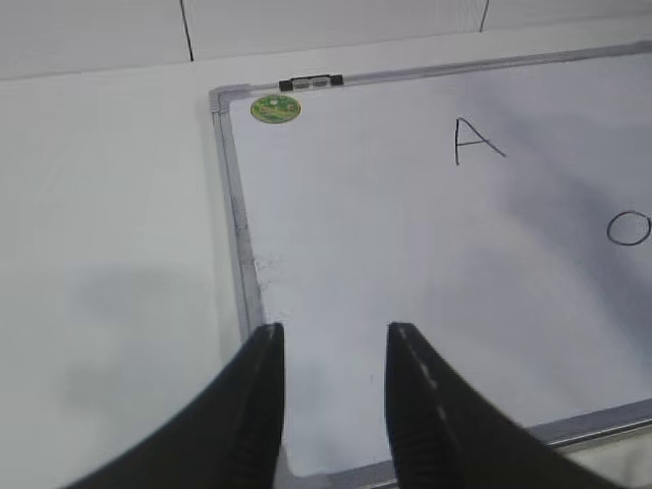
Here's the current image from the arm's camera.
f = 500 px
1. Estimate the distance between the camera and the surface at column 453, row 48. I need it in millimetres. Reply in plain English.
Roughly 655 millimeters from the viewpoint.
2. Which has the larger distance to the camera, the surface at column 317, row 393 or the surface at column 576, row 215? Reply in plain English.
Looks like the surface at column 576, row 215.
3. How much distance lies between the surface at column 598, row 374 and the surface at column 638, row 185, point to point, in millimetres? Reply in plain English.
It comes to 221 millimeters.
